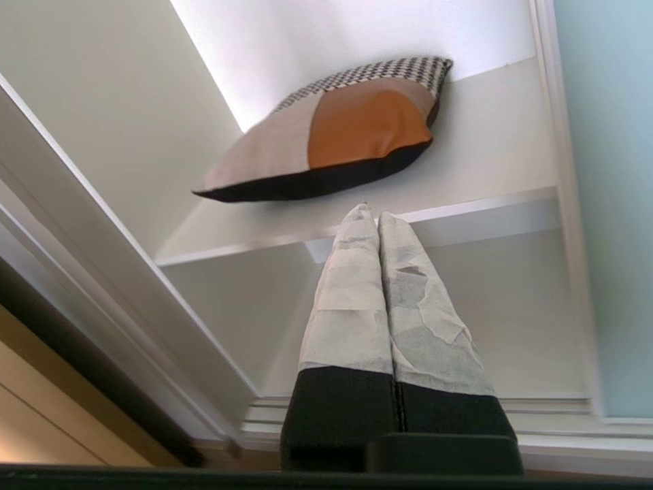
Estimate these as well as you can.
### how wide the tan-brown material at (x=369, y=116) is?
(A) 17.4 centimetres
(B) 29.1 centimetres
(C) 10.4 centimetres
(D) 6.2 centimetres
(A) 17.4 centimetres

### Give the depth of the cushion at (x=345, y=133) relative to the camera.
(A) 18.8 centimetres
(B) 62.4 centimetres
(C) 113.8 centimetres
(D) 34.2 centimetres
(B) 62.4 centimetres

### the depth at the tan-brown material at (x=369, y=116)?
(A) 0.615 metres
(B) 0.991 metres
(A) 0.615 metres

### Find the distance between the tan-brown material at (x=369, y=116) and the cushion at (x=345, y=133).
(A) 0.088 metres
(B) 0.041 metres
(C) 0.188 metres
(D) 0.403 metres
(B) 0.041 metres

